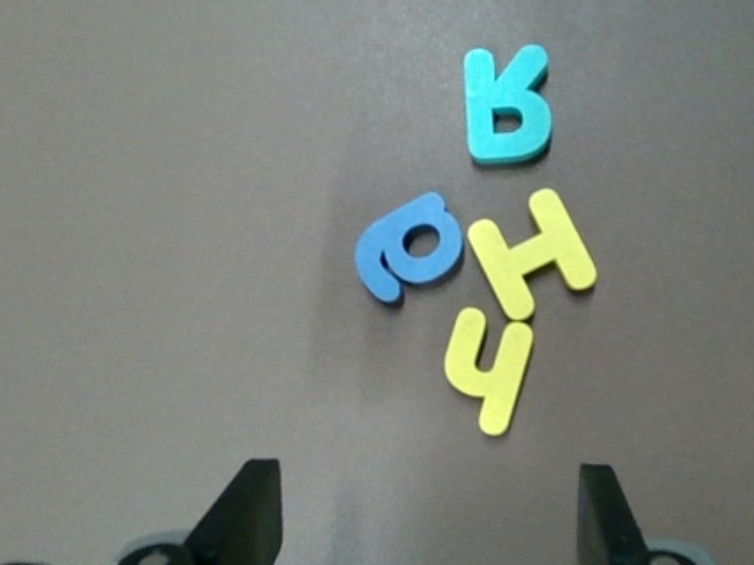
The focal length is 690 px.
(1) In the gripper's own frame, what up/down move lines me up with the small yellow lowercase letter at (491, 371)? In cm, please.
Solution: 2.4 centimeters up
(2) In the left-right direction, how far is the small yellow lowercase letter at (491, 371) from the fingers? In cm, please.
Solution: 1.6 centimeters right
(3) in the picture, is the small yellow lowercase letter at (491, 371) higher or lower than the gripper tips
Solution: Higher
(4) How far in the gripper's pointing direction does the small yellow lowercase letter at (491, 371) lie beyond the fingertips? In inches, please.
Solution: Around 1.5 inches
